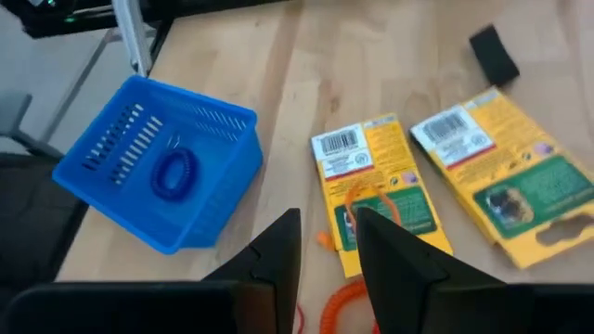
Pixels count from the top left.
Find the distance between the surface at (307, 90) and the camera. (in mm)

287 millimeters

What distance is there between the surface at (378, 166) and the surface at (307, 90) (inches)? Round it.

4 inches

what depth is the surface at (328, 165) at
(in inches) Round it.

9 inches

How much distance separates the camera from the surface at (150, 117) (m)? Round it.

0.30 meters

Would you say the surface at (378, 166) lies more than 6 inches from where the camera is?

Yes

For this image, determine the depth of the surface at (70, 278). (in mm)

263 millimeters

